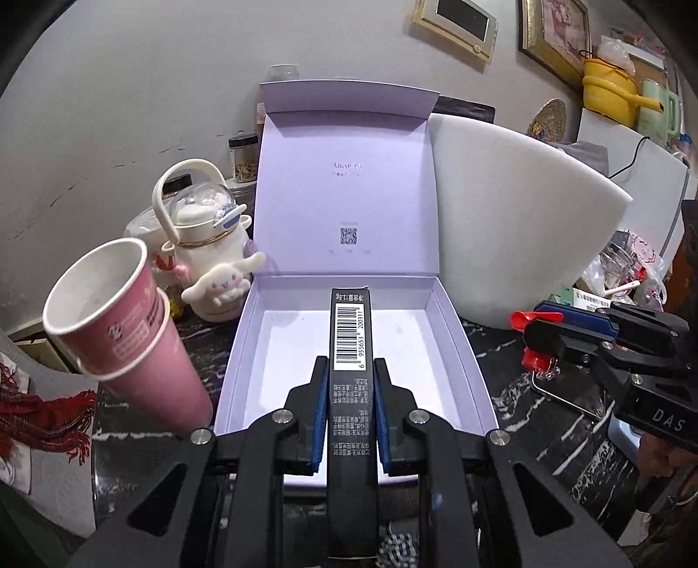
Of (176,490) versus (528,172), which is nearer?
(176,490)

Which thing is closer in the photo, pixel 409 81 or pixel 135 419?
pixel 135 419

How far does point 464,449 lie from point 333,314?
7.7 centimetres

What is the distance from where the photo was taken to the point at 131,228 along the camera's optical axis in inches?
9.68

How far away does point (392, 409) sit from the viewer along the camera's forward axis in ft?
0.275

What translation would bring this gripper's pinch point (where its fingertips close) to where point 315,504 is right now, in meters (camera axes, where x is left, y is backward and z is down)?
(0.027, -0.042, 0.139)

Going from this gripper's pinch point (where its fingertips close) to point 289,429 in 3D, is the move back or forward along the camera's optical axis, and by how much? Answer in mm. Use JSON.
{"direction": "back", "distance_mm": 56}

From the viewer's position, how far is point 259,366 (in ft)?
0.891

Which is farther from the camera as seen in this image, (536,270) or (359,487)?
(536,270)

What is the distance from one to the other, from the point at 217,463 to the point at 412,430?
61 mm

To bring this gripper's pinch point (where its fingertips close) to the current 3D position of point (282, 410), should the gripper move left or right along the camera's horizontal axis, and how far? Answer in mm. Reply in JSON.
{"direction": "left", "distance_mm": 21}

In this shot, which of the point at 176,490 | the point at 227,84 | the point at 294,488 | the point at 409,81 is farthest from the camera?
the point at 409,81

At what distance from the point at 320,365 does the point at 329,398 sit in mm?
16

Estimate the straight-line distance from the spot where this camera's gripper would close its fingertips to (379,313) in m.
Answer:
0.214

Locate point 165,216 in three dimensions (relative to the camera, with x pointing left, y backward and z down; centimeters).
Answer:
(17.9, -20.9, -7.8)

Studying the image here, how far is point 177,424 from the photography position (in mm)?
176

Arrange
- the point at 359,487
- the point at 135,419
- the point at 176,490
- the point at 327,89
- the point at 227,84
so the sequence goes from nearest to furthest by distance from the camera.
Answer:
the point at 176,490 → the point at 359,487 → the point at 135,419 → the point at 327,89 → the point at 227,84

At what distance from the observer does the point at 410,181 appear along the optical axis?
30.6 centimetres

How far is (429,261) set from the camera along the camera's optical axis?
1.028 feet

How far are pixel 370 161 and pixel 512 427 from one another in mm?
352

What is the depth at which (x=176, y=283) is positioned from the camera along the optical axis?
294 millimetres

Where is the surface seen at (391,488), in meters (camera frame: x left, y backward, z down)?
(-0.033, -0.162, 0.145)

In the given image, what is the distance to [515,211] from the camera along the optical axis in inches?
9.63

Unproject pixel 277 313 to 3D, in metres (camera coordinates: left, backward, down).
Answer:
(0.089, -0.330, 0.023)

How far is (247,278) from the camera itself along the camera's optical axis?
0.923ft

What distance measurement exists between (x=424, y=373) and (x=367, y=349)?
0.194m

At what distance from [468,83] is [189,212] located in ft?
2.152
